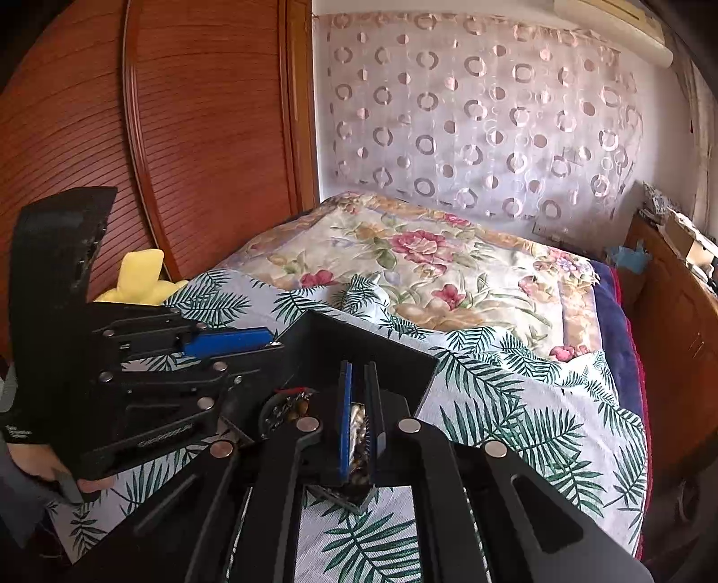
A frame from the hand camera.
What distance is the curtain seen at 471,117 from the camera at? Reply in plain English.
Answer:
Seen from the camera, the curtain seen at 471,117 lies at a depth of 137.7 centimetres.
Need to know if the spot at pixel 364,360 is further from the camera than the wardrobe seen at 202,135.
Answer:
No
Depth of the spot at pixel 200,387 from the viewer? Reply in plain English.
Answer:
The range from the camera to the spot at pixel 200,387 is 11.1 centimetres.
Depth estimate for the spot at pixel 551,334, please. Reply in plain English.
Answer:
The camera sees the spot at pixel 551,334 at a depth of 64.6 centimetres.
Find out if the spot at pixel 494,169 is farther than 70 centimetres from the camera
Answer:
Yes
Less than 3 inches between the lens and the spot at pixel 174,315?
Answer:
No
